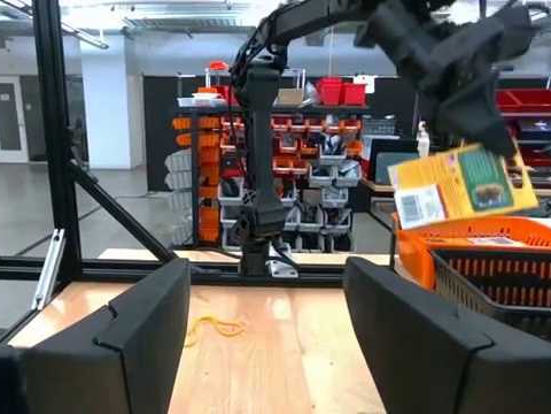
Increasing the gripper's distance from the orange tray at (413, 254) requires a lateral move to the left.
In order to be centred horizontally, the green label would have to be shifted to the left.
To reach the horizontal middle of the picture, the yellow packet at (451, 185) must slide left.
